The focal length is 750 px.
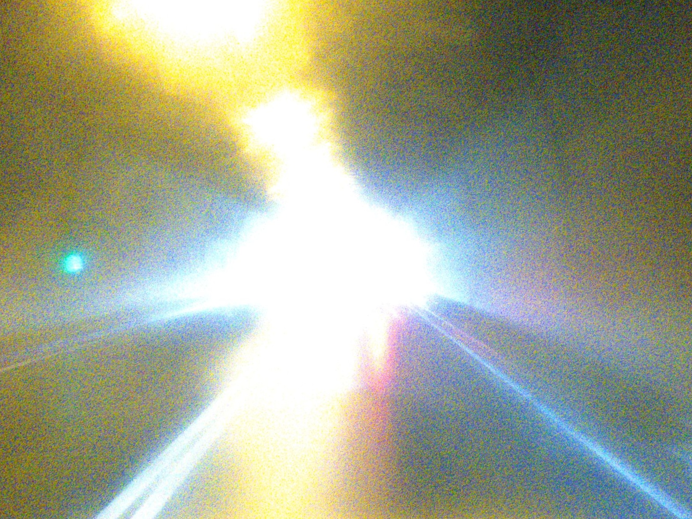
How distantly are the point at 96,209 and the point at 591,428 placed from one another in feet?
50.2

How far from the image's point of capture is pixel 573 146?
12493 millimetres

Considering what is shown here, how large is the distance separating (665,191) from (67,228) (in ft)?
43.8

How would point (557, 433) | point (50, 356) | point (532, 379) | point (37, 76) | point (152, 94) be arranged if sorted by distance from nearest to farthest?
point (557, 433)
point (532, 379)
point (50, 356)
point (37, 76)
point (152, 94)

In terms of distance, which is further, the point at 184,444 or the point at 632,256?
the point at 632,256

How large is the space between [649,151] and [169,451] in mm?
6804

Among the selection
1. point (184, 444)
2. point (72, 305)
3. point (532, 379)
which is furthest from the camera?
point (72, 305)

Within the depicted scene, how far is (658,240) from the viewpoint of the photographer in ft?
31.4

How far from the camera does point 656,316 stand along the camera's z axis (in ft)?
30.7

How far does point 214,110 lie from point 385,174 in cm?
1464

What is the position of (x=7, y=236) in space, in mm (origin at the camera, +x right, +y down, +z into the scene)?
(-6385, -416, 14417)

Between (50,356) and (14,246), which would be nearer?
(50,356)

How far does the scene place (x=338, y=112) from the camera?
734 inches

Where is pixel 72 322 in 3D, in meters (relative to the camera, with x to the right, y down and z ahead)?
(-6.17, 1.36, 17.21)

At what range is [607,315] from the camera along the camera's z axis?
11.2 m

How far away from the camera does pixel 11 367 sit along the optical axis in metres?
11.0

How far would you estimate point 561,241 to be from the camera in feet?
46.0

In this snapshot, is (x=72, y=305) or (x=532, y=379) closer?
(x=532, y=379)

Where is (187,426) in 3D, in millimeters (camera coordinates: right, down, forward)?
(-1405, 1419, 6722)

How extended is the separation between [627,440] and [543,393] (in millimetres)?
2621

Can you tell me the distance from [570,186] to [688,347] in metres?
5.37

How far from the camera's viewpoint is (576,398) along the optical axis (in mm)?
7653

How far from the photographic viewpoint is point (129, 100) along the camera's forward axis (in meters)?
16.0
